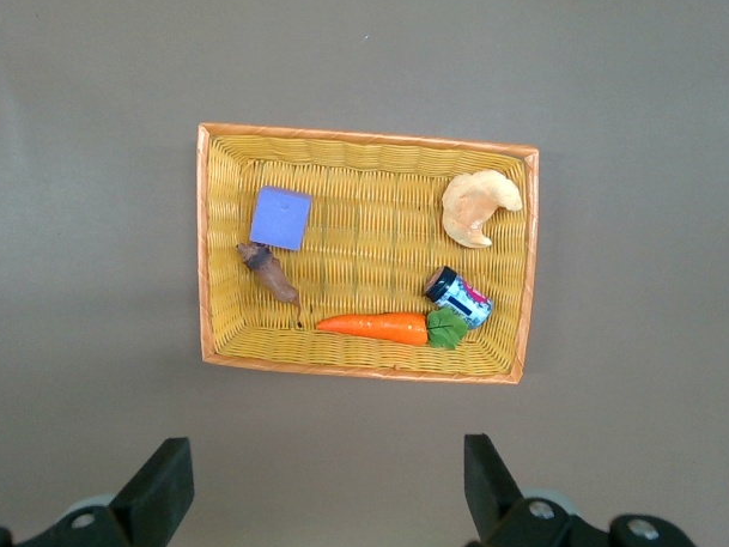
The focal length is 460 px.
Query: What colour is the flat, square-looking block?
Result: Blue
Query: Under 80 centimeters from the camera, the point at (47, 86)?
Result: Yes.
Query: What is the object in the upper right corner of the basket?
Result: A croissant
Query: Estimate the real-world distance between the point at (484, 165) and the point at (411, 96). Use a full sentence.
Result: The distance of the point at (484, 165) from the point at (411, 96) is about 13.0 centimeters.
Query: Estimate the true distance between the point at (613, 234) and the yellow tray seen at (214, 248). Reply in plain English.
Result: Straight-line distance, the point at (613, 234) to the yellow tray seen at (214, 248): 50.8 centimeters.
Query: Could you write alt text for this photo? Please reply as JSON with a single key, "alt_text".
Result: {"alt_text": "A yellow woven basket on a grey surface, seen from above, holding a blue block, a toy mouse, a carrot, a small jar and a croissant, with two dark gripper fingers at the bottom edge."}
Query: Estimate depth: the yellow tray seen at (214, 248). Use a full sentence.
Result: The distance between the lens and the yellow tray seen at (214, 248) is 54.9 centimeters.
